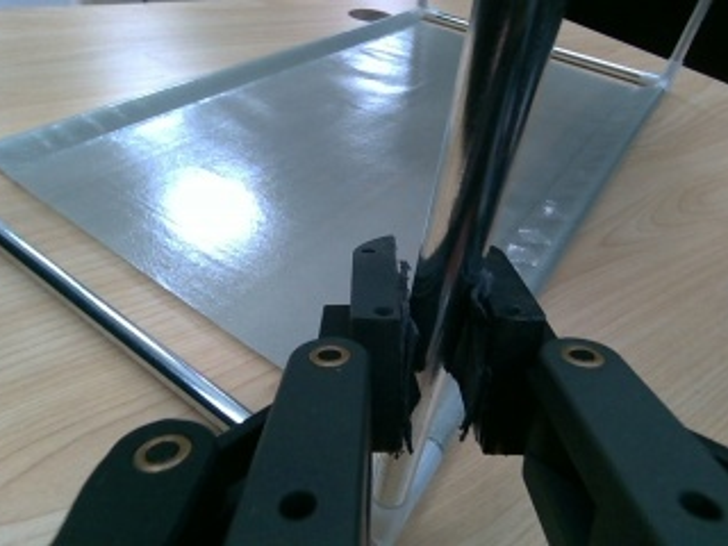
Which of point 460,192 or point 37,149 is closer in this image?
point 460,192

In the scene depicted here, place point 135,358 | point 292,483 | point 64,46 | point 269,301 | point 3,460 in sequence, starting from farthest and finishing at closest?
point 64,46 > point 269,301 > point 135,358 > point 3,460 > point 292,483

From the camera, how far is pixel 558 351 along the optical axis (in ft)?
0.245

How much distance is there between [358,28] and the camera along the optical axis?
0.479 metres

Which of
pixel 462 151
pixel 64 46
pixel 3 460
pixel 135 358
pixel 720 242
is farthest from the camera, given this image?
pixel 64 46

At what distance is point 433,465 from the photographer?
157 mm

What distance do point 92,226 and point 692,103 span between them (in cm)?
48.4

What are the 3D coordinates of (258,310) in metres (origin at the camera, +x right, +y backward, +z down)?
(-0.043, -0.200, 0.015)

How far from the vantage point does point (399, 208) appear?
26.4 centimetres

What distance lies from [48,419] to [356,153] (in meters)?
0.211

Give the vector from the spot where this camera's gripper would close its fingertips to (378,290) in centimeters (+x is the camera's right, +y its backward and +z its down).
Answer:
(-1.0, 2.4, 0.1)

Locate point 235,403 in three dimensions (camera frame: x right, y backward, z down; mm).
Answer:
(-43, -166, 44)

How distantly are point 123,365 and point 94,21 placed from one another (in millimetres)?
386

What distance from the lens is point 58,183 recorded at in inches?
9.91

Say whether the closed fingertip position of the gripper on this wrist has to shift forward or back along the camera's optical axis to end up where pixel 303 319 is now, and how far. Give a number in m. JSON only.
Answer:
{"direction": "forward", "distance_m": 0.088}

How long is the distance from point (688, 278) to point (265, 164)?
0.231 metres

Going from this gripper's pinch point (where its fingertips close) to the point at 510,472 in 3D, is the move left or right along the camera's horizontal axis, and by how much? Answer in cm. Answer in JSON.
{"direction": "right", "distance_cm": 3.5}

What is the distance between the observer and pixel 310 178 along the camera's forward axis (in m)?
0.277

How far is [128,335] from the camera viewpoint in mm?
184

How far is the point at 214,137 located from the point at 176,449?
269 mm

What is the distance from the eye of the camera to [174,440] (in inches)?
2.44

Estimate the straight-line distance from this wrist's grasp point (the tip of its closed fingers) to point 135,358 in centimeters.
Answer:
11.9

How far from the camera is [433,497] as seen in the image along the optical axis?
150mm

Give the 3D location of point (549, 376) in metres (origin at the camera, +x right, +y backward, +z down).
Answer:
(0.027, -0.071, 0.015)

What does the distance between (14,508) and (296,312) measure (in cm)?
10.6

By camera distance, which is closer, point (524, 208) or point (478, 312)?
point (478, 312)

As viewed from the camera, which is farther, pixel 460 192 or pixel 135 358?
pixel 135 358
